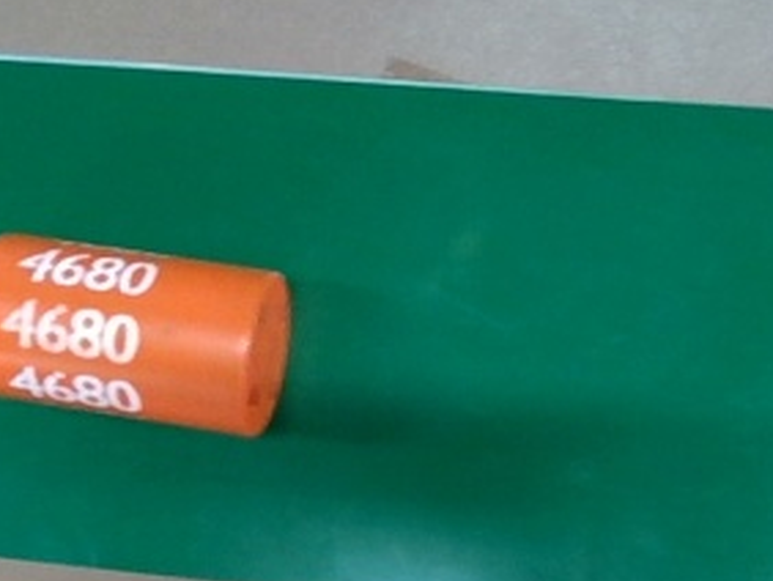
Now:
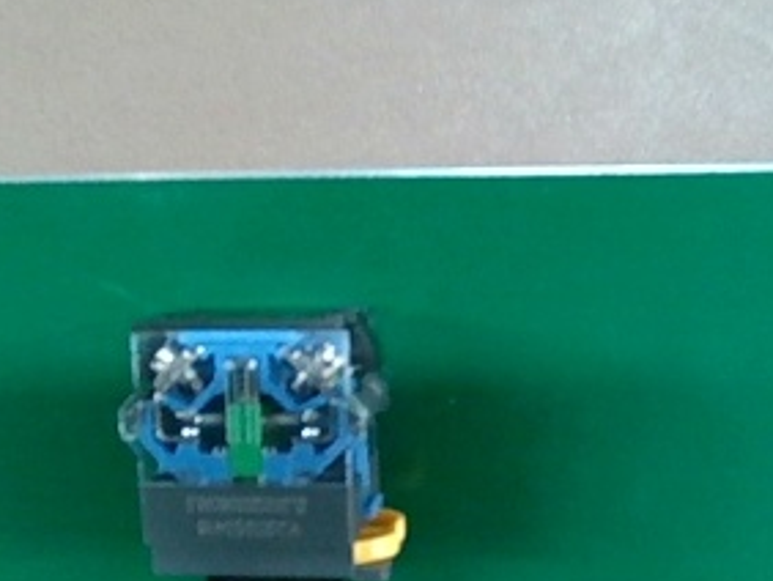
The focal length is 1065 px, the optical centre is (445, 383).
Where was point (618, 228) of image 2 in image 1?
[174, 99]
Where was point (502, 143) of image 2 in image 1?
[186, 56]
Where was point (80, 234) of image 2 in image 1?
out of view
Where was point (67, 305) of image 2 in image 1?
out of view
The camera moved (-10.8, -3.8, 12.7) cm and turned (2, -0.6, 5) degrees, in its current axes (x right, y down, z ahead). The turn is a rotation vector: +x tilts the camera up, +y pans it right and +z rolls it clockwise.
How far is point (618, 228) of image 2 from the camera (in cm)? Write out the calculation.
In image 1: (174, 99)
Lens distortion: small
With the camera's turn undone = (174, 99) rotated by (-2, 0.6, -5) degrees = (166, 163)
Shift in x = 166 - 618 = -452 px
Pixels from centre = 166 - 445 = -279 px
Depth = (focal length · move right - pixels from centre · move ahead) / shift = (1065 · (-10.8) - (-279) · 12.7) / (-452) = (-11502 - (-3543.3)) / (-452) = -7958.7 / (-452) = 17.6 cm
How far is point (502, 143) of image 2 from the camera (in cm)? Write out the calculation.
In image 1: (186, 56)
Lens distortion: small
With the camera's turn undone = (186, 56) rotated by (-2, 0.6, -5) degrees = (175, 120)
Shift in x = 175 - 502 = -327 px
Pixels from centre = 175 - 445 = -270 px
Depth = (focal length · move right - pixels from centre · move ahead) / shift = (1065 · (-10.8) - (-270) · 12.7) / (-327) = (-11502 - (-3429)) / (-327) = -8073 / (-327) = 24.7 cm
